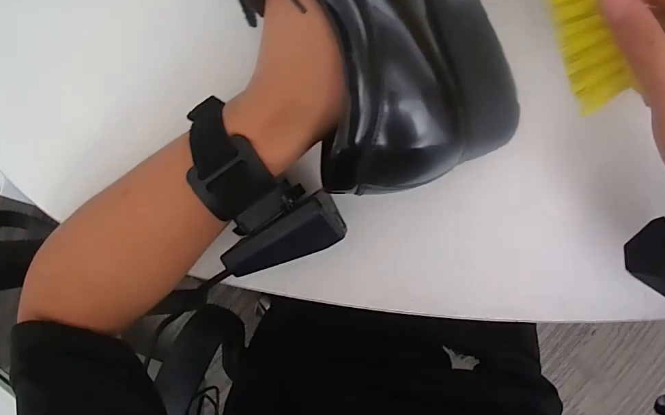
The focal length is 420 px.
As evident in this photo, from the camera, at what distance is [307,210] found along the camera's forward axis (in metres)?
0.220

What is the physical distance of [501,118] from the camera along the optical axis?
0.630 feet

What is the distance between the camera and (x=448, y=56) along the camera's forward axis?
179 millimetres

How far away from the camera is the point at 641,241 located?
7.16 inches

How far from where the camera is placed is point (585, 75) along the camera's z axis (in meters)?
0.160
